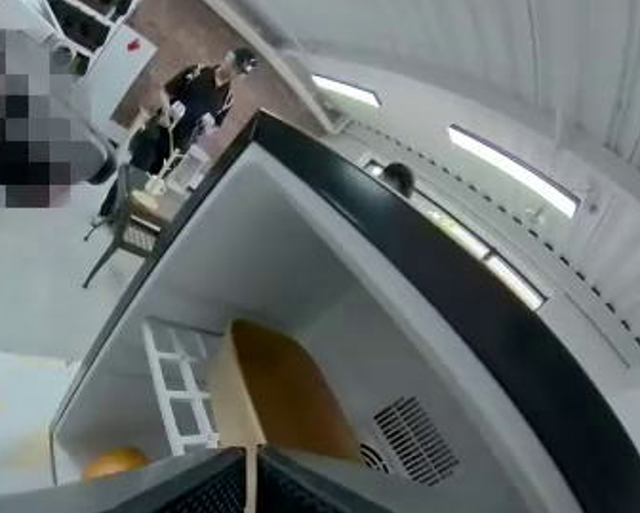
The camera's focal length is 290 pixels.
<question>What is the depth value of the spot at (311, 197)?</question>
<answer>5.4 inches</answer>
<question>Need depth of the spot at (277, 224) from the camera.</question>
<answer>8.5 inches</answer>
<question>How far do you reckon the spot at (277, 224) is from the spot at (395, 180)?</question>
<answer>55.0 inches</answer>
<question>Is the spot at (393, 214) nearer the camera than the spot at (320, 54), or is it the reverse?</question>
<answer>the spot at (393, 214)</answer>
